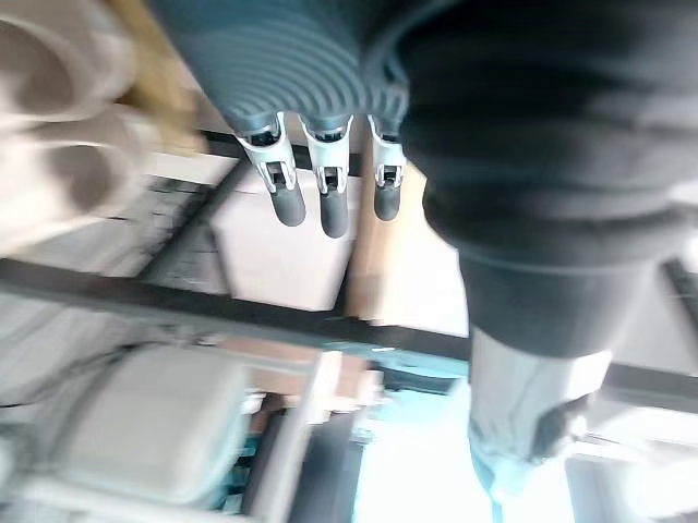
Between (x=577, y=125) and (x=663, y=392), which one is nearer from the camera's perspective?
(x=577, y=125)

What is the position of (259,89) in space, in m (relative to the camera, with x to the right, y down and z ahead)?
(-0.022, -0.039, 0.071)

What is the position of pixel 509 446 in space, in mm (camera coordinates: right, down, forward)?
(44, 51, 95)

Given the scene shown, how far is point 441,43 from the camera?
0.045 metres

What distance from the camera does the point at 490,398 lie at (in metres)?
0.084

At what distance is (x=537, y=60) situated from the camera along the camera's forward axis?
1.65 inches

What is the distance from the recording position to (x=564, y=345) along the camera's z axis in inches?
2.65

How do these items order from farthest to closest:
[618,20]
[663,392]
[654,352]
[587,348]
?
[654,352] > [663,392] > [587,348] > [618,20]

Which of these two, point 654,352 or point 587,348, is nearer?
point 587,348

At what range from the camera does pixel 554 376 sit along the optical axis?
0.072 metres

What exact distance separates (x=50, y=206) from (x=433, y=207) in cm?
31.8

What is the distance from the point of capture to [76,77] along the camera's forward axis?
229mm

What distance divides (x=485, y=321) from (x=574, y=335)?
0.65 inches

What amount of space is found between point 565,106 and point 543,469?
10.8cm

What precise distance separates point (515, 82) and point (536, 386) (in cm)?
6.3

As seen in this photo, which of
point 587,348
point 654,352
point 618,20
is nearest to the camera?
point 618,20

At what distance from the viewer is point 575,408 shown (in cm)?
7.6

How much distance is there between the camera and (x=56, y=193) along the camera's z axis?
0.255 metres

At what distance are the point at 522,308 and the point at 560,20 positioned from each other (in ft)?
0.154

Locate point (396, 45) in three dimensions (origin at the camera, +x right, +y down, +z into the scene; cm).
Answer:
(0.6, -3.4, 4.9)

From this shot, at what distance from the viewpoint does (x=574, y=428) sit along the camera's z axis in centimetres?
9.4

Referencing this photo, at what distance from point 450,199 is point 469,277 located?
17 mm
